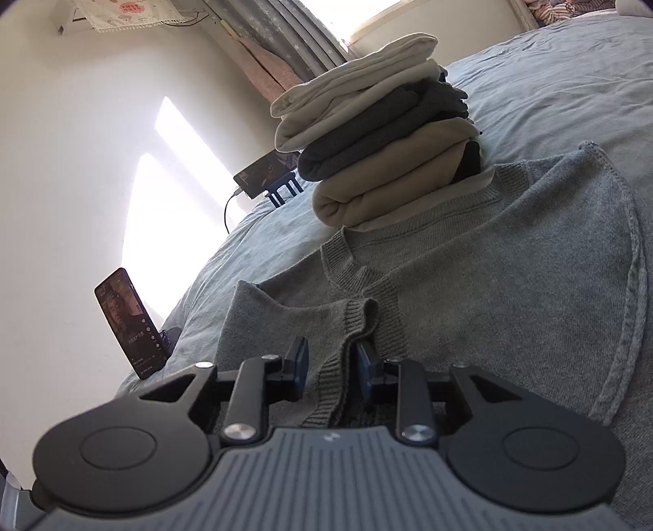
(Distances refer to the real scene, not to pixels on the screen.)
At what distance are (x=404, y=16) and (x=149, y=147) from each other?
6.221 ft

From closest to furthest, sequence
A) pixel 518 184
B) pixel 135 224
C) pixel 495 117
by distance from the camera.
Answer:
pixel 518 184 → pixel 495 117 → pixel 135 224

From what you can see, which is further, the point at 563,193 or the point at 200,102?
the point at 200,102

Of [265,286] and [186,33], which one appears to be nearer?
[265,286]

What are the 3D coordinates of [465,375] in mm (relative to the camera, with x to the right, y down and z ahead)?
(39, 30, 77)

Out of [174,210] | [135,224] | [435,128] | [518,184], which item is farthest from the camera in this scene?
[174,210]

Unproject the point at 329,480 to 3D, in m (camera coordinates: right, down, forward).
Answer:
(0.000, 0.036, 0.044)

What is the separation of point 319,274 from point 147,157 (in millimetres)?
1403

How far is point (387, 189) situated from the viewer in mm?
294

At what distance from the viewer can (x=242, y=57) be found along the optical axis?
176.5 centimetres

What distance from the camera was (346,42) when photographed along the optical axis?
1755 mm

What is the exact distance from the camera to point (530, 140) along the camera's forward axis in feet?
0.721

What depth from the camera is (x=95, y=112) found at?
99.0 centimetres

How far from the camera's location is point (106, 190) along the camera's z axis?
3.300ft

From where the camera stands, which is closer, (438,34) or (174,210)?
(174,210)

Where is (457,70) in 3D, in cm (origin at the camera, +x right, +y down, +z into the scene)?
(42.0, -65.8, 77.1)

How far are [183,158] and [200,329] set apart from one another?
4.516 feet

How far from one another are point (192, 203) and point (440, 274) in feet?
4.815

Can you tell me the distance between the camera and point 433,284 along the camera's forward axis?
0.175 meters

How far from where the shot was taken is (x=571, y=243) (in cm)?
11.9

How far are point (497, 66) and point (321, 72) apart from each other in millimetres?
1709

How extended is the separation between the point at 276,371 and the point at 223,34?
2704 mm

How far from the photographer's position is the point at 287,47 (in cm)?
179.1
